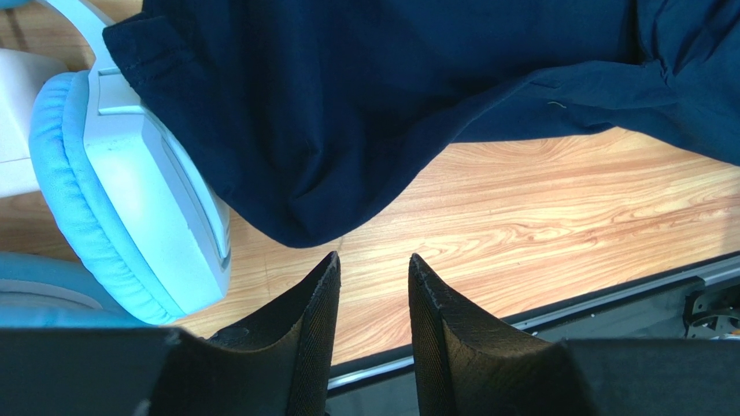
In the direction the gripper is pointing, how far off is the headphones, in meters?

around 0.010 metres

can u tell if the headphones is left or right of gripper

left

